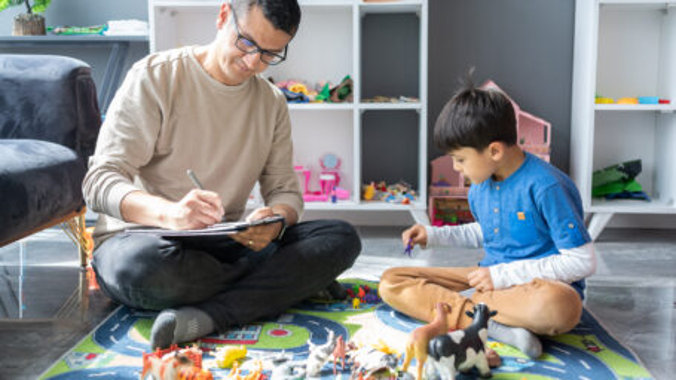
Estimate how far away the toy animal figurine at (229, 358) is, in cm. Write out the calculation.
Endpoints: (215, 356), (246, 356)
Physical size ≈ 6.0 cm
Apparent size = 246 − 215 = 31 px
Focal length ≈ 670 px
Distance = focal length × physical size ÷ apparent size = 670 × 6.0 ÷ 31 = 129.7 cm
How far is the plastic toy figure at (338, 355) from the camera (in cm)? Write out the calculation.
Endpoints: (338, 336), (337, 373)
Physical size ≈ 7.0 cm
Apparent size = √((338 − 337)² + (373 − 336)²) = 37 px
Distance = focal length × physical size ÷ apparent size = 670 × 7.0 ÷ 37 = 126.8 cm
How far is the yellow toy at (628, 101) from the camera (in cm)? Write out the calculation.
Endpoints: (617, 101), (638, 101)
Physical size ≈ 8.4 cm
Apparent size = 638 − 617 = 21 px
Distance = focal length × physical size ÷ apparent size = 670 × 8.4 ÷ 21 = 268.0 cm
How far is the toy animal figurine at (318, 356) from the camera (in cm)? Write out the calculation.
Endpoints: (332, 330), (307, 378)
Physical size ≈ 9.9 cm
Apparent size = √((332 − 307)² + (378 − 330)²) = 54 px
Distance = focal length × physical size ÷ apparent size = 670 × 9.9 ÷ 54 = 122.8 cm
